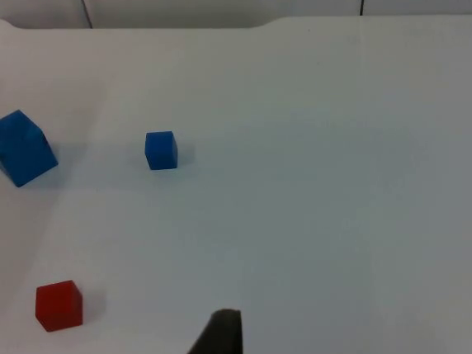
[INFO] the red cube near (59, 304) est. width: 4 cm
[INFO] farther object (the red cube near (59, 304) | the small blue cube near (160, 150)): The small blue cube
